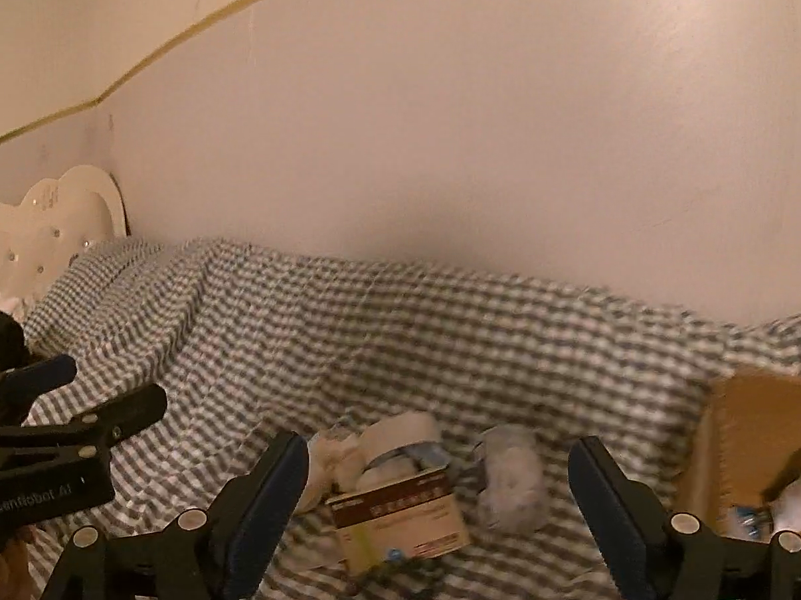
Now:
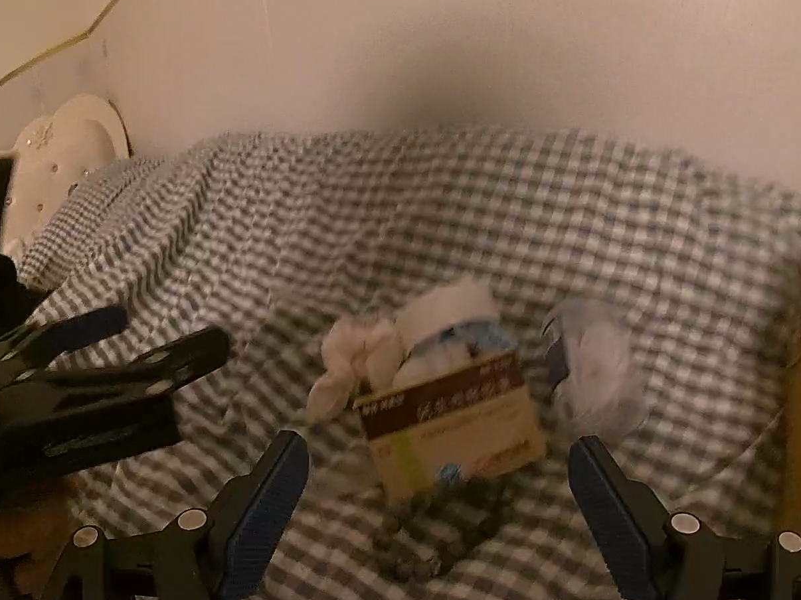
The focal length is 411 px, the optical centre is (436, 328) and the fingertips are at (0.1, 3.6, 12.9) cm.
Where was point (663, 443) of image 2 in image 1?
[566, 536]
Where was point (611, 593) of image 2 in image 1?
out of view
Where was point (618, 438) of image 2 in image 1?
[529, 532]
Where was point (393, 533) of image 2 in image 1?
[353, 596]
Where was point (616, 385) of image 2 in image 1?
[528, 493]
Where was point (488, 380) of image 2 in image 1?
[425, 489]
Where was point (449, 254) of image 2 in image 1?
[406, 381]
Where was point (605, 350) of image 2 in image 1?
[521, 466]
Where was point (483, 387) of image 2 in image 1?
[422, 494]
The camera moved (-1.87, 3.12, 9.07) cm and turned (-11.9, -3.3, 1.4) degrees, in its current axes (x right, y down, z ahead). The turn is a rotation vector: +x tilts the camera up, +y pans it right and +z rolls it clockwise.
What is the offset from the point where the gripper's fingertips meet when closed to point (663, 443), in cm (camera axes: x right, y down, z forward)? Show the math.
Same point in image 1: (566, 536)
Lens distortion: too large to triangulate
Depth ≈ 23.5 cm
Right of the camera ≈ 15.0 cm
Down from the camera ≈ 7.6 cm
From the fingertips = (right, down, depth) - fingertips = (15.0, 7.6, 23.5) - (0.1, 3.6, 12.9) = (14.9, 4.0, 10.6) cm
Between the fingers? no
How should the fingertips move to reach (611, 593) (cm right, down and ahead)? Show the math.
Same point in image 1: out of view, so can't triangulate
Depth ≈ 17.3 cm
Right of the camera ≈ 9.5 cm
Down from the camera ≈ 14.4 cm
From the fingertips = (right, down, depth) - fingertips = (9.5, 14.4, 17.3) - (0.1, 3.6, 12.9) = (9.4, 10.8, 4.4) cm
Between the fingers? no
